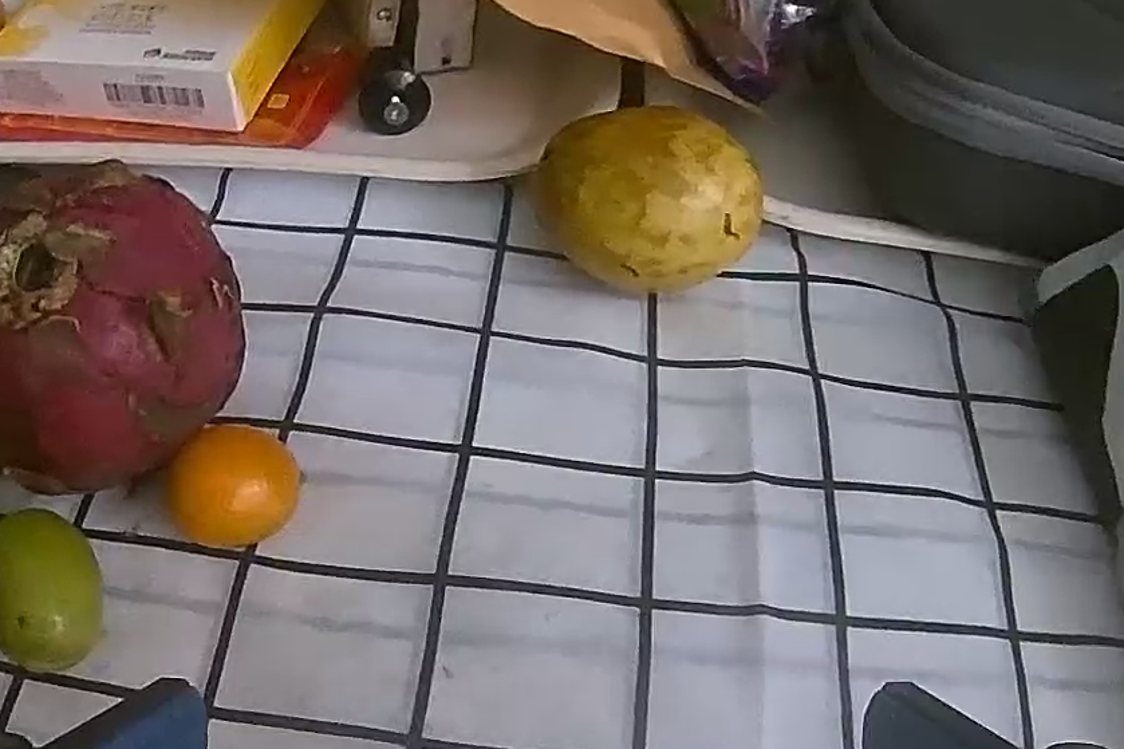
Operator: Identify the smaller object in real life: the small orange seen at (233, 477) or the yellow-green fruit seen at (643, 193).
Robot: small orange
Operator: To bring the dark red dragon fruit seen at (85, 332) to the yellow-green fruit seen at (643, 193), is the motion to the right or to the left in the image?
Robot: right
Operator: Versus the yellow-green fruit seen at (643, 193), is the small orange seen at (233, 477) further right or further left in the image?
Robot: left
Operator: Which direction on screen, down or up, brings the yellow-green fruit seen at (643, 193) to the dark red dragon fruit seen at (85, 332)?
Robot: down
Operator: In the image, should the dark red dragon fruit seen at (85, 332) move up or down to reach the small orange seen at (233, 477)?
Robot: down
